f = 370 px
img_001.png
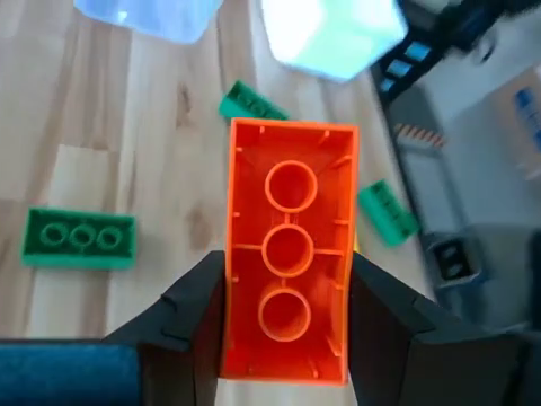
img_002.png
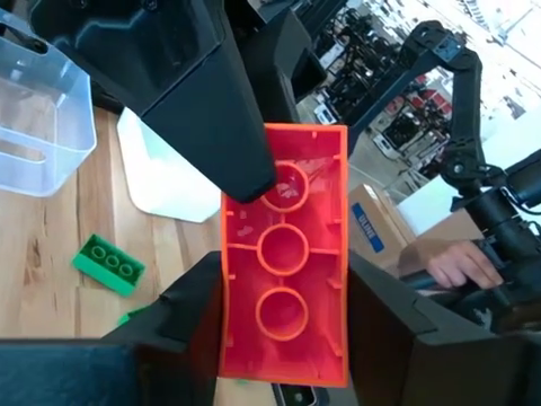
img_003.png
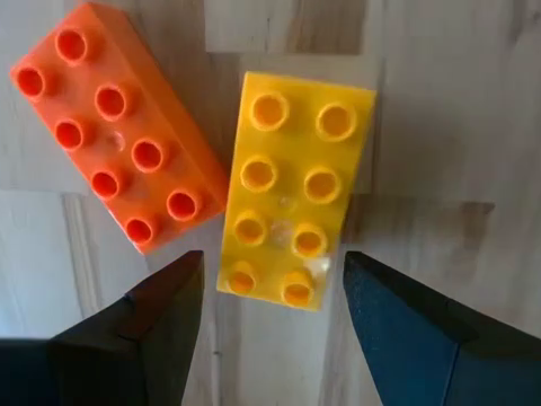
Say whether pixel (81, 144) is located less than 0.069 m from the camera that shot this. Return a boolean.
false
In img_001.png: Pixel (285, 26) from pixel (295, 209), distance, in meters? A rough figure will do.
0.37 m
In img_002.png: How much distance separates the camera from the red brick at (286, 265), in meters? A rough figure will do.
0.10 m
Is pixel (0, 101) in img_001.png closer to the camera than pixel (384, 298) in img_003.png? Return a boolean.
false
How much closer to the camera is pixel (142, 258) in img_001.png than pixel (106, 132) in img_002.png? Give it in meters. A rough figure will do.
0.25 m
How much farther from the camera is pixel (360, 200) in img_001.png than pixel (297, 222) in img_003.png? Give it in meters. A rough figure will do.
0.28 m
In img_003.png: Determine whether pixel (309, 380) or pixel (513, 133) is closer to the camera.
pixel (513, 133)
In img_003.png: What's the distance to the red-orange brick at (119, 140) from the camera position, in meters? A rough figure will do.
0.10 m
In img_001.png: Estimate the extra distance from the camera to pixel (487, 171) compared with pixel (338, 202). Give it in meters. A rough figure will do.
2.21 m
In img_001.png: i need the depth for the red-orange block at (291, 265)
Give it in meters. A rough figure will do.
0.10 m
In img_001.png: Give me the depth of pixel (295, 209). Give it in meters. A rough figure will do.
0.09 m
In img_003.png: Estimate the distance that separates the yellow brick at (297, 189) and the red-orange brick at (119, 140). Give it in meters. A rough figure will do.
0.05 m
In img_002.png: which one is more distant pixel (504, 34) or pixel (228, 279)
pixel (504, 34)
